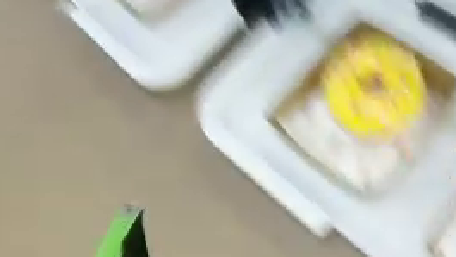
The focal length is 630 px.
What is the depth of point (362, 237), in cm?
52.3
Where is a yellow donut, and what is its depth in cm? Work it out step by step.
Location: (375, 88)
Edge pixels: (327, 103), (420, 72)
Span in the image = √((420 − 327)² + (103 − 72)²) = 98 px
Actual span ≈ 9.2 cm
Depth = focal length × actual span ÷ span in the image = 630 × 9.2 ÷ 98 = 59.1 cm
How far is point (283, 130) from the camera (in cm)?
58.5
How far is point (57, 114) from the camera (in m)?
0.67
